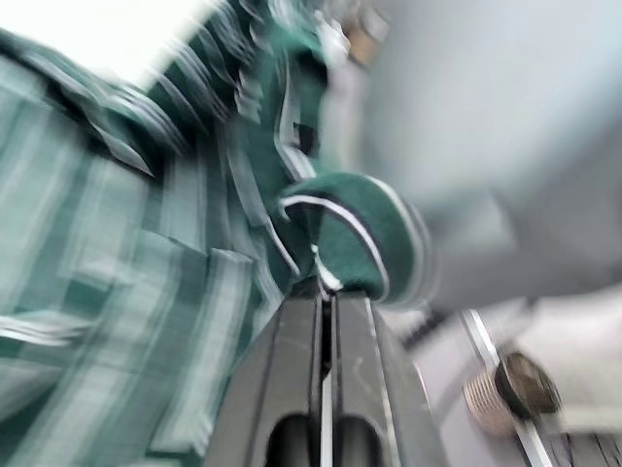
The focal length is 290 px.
The distance between the lens and the spot at pixel 288,371 is 60 mm.
The distance between the lens and the spot at pixel 417,305 is 140 mm.
The distance between the lens and the spot at pixel 310,312 is 71 mm.
